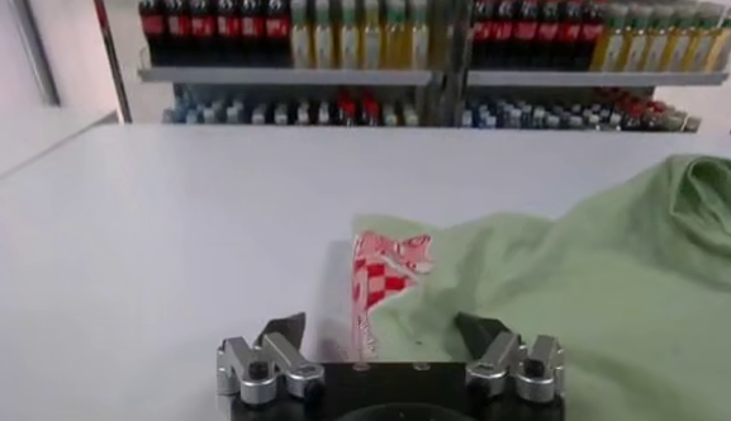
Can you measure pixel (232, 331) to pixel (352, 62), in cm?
Roughly 119.1 cm.
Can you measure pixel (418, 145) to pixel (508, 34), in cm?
Roughly 99.9 cm.
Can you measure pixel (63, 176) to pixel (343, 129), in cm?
Roughly 31.1 cm.
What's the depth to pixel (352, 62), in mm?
Around 1299 mm.
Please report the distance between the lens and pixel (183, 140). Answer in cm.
It's about 49.4 cm away.
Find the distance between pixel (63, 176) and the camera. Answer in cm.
Maybe 39.4 cm.
